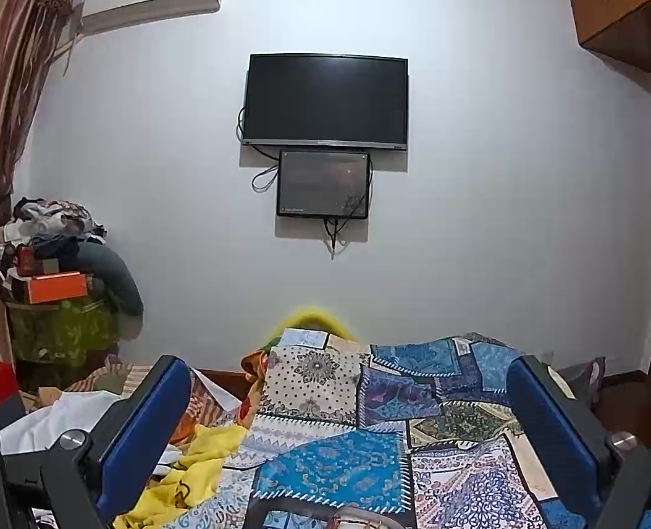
distance from camera to the bed at (472, 502) - 0.38 metres
lens-to-spot at (495, 317) distance - 1.75 metres
3D dist the bed at (472, 502) to the spot at (580, 329) - 1.85 metres
